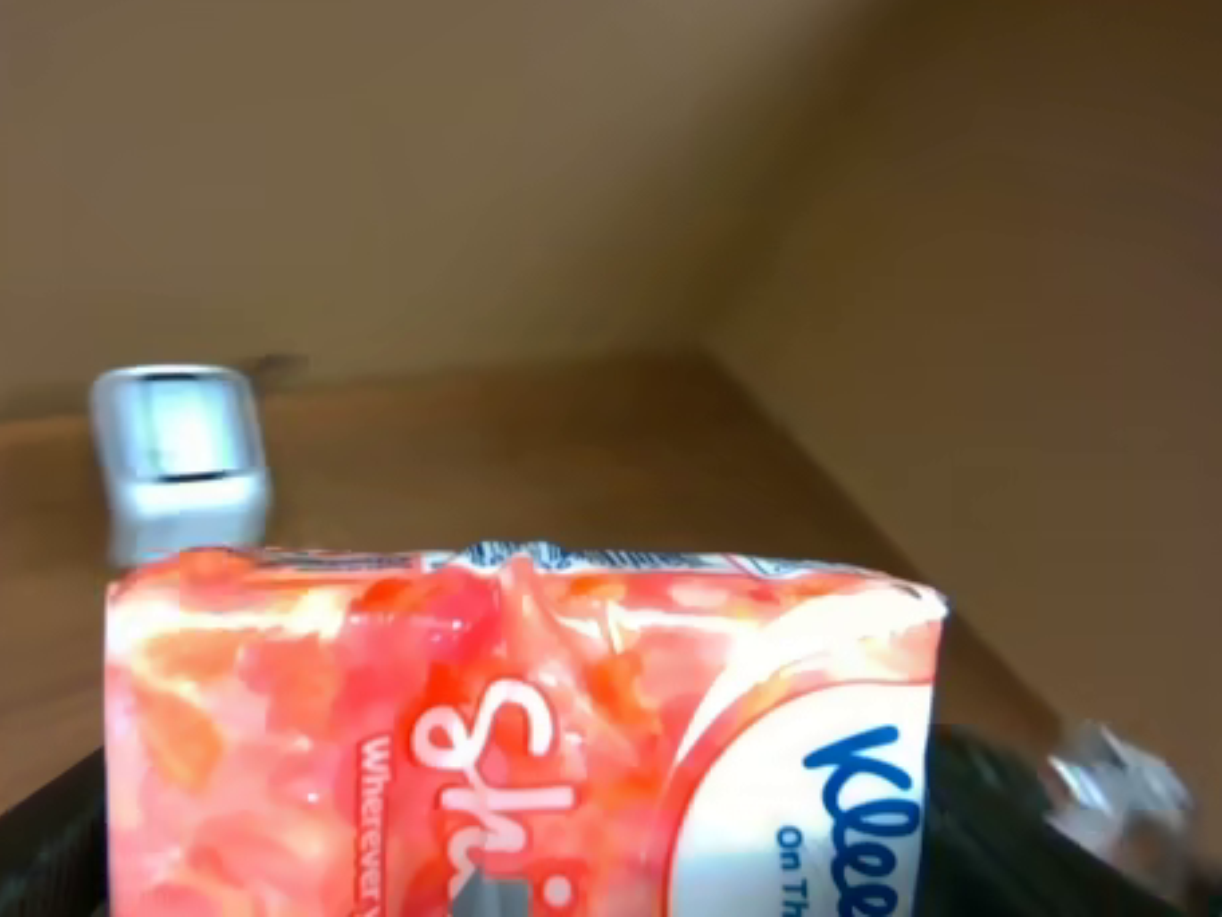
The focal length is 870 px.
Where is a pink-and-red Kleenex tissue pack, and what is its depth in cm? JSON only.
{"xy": [521, 730], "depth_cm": 7.3}
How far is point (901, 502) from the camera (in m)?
1.012
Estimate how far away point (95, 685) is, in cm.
52.9
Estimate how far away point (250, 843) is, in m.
0.071
